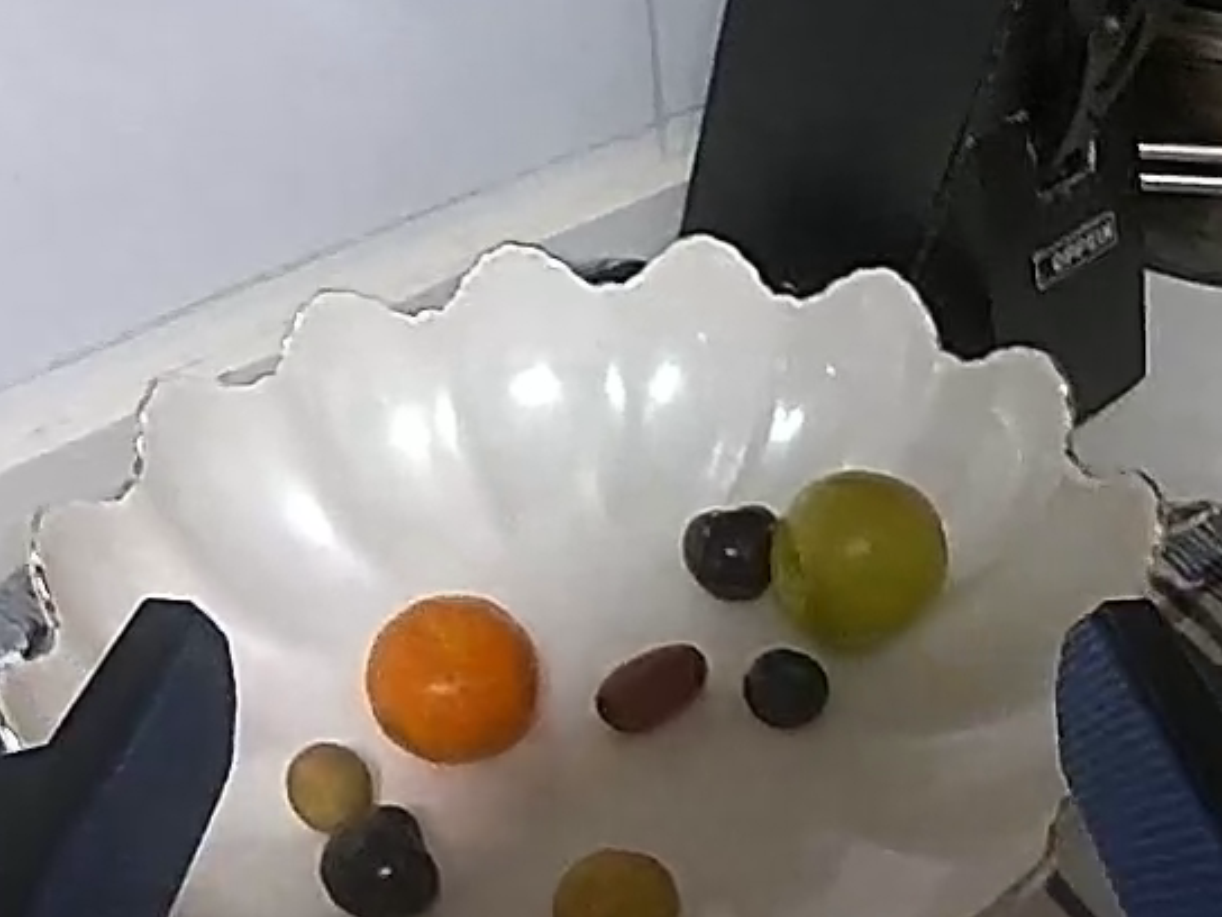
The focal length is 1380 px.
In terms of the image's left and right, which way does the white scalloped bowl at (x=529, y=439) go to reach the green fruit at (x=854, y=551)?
Right
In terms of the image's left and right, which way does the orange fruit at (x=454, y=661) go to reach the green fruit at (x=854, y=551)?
Right
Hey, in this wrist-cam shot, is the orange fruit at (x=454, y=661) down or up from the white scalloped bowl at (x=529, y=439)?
Down
